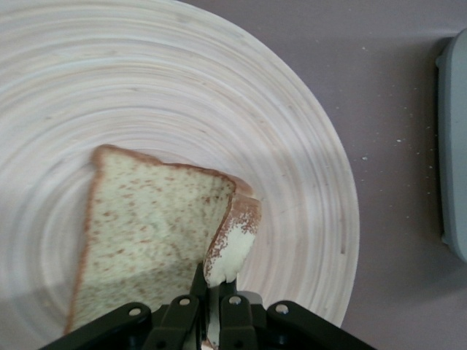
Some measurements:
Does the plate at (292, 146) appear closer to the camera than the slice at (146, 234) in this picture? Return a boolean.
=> False
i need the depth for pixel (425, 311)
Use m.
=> 0.302
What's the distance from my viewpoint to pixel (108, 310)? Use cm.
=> 16.2
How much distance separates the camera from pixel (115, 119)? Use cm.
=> 17.2
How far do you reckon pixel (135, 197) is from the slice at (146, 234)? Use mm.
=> 23
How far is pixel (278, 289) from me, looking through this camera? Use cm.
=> 21.3
